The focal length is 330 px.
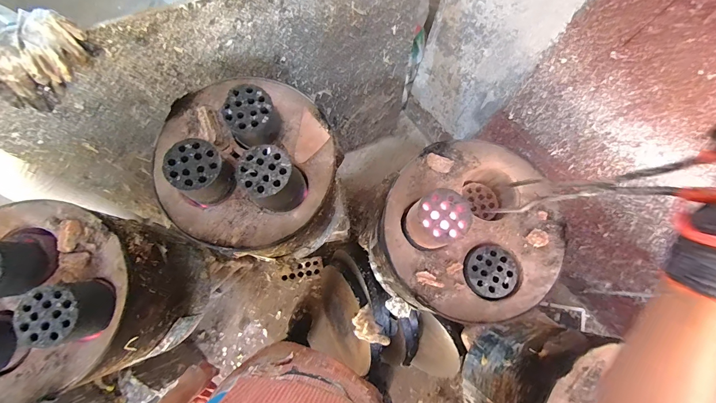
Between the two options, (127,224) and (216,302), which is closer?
(127,224)

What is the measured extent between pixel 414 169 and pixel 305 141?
9.22 inches

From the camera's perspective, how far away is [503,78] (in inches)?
36.46

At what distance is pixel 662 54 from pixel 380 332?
3.022 ft

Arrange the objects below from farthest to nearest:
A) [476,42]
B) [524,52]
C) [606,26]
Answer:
[476,42] → [524,52] → [606,26]

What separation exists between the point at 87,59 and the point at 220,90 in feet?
0.94

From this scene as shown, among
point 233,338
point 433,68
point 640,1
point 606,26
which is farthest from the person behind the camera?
point 233,338

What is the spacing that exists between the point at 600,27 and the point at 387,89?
680mm

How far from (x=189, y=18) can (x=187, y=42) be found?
65 millimetres

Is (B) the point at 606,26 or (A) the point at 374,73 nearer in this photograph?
(B) the point at 606,26

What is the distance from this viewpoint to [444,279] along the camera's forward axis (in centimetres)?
63.7

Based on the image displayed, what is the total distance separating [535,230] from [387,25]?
0.68 meters

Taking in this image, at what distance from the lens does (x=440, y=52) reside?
109.1 centimetres

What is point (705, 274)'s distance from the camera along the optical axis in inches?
9.08

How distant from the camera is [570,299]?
1.38m

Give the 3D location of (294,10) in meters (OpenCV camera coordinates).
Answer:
(-0.151, -0.454, 0.774)

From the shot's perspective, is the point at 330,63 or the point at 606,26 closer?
the point at 606,26

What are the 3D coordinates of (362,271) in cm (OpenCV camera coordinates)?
(1.6, 22.5, 105.0)

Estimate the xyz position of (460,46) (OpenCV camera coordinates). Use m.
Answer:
(0.310, -0.468, 0.983)

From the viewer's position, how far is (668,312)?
25.6 cm

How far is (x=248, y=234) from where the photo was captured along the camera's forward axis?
2.088 ft

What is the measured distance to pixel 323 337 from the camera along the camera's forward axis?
1372 millimetres

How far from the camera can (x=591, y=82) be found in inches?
28.42
